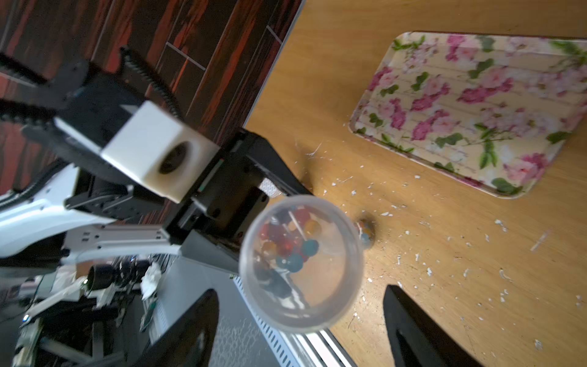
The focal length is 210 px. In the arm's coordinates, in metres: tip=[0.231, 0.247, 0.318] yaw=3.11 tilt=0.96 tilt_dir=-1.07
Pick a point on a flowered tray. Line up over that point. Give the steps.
Flowered tray: at (471, 103)
Going straight down, the gripper lands at: (410, 269)
Gap right in the image ≈ 0.125 m
Gap up in the image ≈ 0.236 m
Image right, in the arm's axes = (cos(yaw), sin(yaw)) = (cos(3.11), sin(3.11)) = (-1.000, 0.032)
Image up, in the arm's axes = (-sin(yaw), cos(yaw)) = (-0.032, -1.000)
Move = gap right × image right + gap up × image up = 0.125 × (-1.000, 0.032) + 0.236 × (-0.032, -1.000) = (-0.133, -0.232) m
New position = tip + move = (0.231, 0.247) + (-0.133, -0.232) = (0.098, 0.015) m
Length of the move = √((-0.133)² + (-0.232)²) = 0.267 m
Already lined up (within 0.02 m)? 0.267 ≥ 0.02, so no
